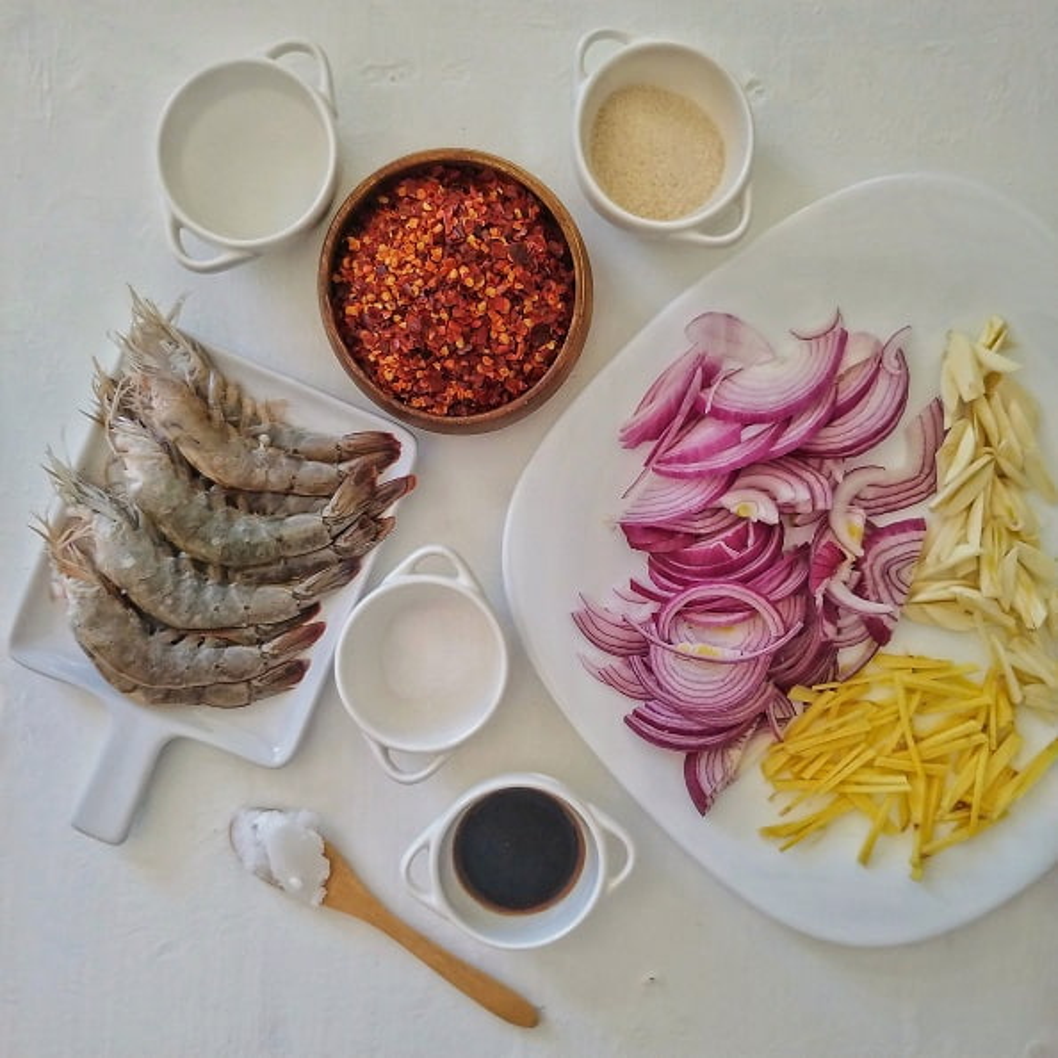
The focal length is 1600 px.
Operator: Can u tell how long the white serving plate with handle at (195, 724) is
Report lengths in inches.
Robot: 8.7 in
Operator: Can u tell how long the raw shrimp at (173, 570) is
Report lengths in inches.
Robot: 4.8 in
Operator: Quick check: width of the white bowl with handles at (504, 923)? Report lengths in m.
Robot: 0.100 m
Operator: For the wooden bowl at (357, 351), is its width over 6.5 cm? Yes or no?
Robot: yes
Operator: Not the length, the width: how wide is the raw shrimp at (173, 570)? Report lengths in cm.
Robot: 3.0 cm
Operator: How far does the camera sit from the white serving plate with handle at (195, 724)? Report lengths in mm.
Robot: 702 mm
